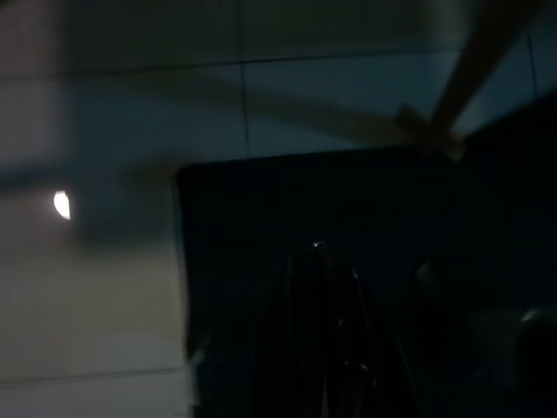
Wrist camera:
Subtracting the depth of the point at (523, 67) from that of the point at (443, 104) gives -20 centimetres.
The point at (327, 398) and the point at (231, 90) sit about 69 centimetres from each other.
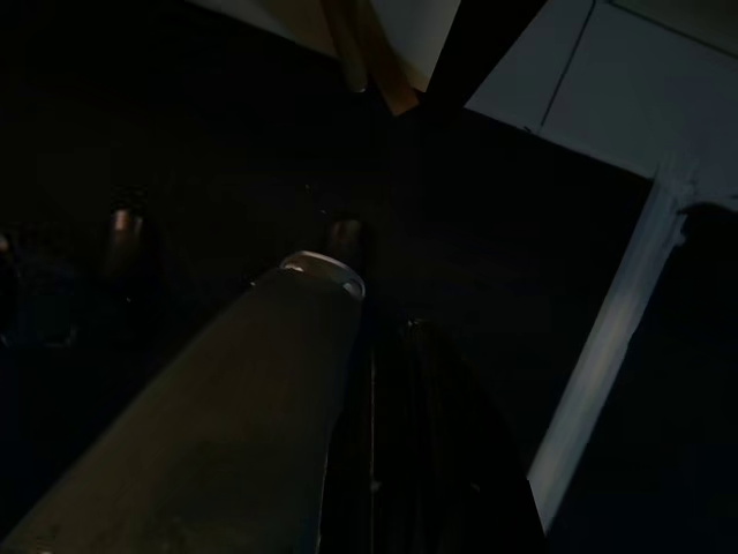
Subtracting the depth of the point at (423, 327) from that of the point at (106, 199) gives 52 centimetres.
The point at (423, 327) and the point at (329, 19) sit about 46 centimetres from each other.
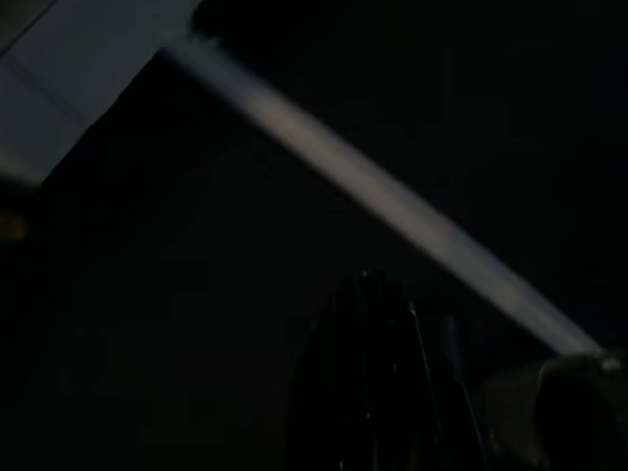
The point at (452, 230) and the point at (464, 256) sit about 5 centimetres from each other.
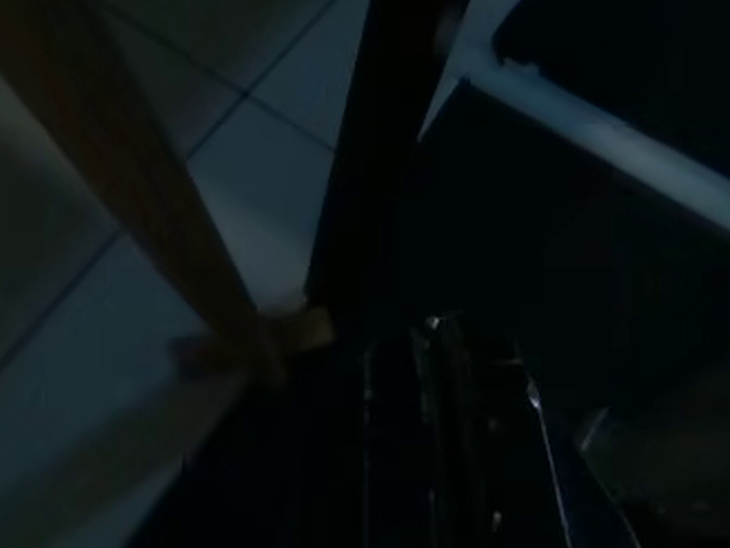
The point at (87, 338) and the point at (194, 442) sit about 14 centimetres from each other.
